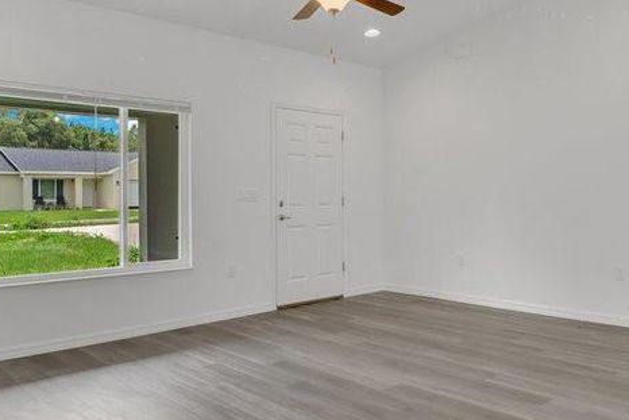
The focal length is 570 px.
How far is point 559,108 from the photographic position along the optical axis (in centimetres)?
551

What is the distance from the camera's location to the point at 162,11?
5.26 m

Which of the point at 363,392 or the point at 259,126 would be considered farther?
the point at 259,126

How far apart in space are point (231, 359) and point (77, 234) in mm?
1811

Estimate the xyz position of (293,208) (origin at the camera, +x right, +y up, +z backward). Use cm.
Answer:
(-21, 2, -651)

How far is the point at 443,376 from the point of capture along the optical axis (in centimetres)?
398

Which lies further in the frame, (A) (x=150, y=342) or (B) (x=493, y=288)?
(B) (x=493, y=288)

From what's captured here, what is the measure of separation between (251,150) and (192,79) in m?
0.94

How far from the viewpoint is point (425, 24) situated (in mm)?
6094

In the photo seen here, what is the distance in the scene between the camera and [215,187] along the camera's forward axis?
5.83m

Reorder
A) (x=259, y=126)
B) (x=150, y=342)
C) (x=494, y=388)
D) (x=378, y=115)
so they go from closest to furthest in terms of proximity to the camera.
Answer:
1. (x=494, y=388)
2. (x=150, y=342)
3. (x=259, y=126)
4. (x=378, y=115)

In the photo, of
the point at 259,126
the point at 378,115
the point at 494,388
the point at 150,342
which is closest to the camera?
the point at 494,388

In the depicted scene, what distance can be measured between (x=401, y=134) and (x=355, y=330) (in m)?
2.81

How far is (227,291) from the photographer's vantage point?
5.98 metres

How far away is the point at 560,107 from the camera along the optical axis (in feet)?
18.0

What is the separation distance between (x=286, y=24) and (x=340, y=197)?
2186 millimetres

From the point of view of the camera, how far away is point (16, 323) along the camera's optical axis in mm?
4800

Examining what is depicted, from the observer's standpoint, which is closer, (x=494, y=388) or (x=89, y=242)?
(x=494, y=388)

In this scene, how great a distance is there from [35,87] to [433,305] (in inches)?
173

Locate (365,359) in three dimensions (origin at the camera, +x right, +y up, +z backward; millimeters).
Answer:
(409, -1149, -4431)

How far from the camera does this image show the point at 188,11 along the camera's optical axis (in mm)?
5290

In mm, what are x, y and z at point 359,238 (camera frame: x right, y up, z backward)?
(597, -350, -7188)

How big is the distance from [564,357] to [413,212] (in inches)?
120
